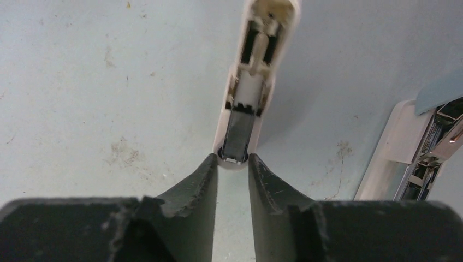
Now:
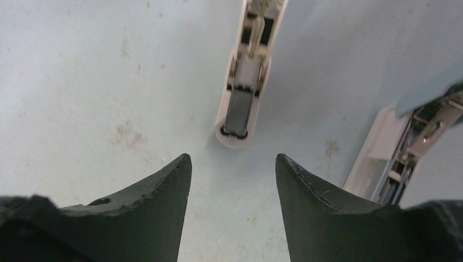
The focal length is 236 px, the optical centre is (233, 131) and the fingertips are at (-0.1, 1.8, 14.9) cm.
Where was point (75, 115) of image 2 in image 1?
[65, 137]
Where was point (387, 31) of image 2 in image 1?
[403, 11]
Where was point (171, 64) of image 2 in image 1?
[161, 71]
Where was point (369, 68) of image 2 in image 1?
[383, 56]
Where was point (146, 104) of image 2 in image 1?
[139, 118]
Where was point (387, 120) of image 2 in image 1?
[405, 115]
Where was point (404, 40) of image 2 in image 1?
[422, 20]
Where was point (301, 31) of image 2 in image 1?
[306, 22]
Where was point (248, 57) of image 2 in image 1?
[249, 74]
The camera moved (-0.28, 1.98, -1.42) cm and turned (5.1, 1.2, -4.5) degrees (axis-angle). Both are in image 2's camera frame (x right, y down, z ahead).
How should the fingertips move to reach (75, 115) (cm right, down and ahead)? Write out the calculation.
Same point in image 1: (65, 137)
Lens distortion: small
With the camera's turn undone = (65, 137) rotated by (-5.1, -1.2, 4.5) degrees = (56, 145)
Disparity in y = 145 - 115 = 30 px
Pixels from centre = 145 - 131 = 14 px
Depth = (focal length * move down - pixels from centre * move ahead) / disparity = (236 * 1.98 - 14 * (-1.42)) / 30 = (467.28 - (-19.88)) / 30 = 487.16 / 30 = 16.2 cm
Right of the camera ~ -11.0 cm
Down from the camera ~ -1.1 cm
From the fingertips = (right, down, depth) - fingertips = (-11.0, -1.1, 16.2) - (-0.1, 1.8, 14.9) = (-10.9, -2.9, 1.3) cm
Would closing now pinch that exact spot? no
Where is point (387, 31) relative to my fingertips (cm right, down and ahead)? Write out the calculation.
Same point in image 1: (403, 11)
Lens distortion: small
With the camera's turn undone = (403, 11) rotated by (-5.1, -1.2, 4.5) degrees = (397, 50)
Disparity in y = 50 - 31 = 19 px
Pixels from centre = 50 - 131 = -81 px
Depth = (focal length * move down - pixels from centre * move ahead) / disparity = (236 * 1.98 - (-81) * (-1.42)) / 19 = (467.28 - 115.02) / 19 = 352.26 / 19 = 18.5 cm
Right of the camera ~ 12.3 cm
Down from the camera ~ -8.0 cm
From the fingertips = (right, down, depth) - fingertips = (12.3, -8.0, 18.5) - (-0.1, 1.8, 14.9) = (12.4, -9.8, 3.6) cm
Would closing now pinch that exact spot? no
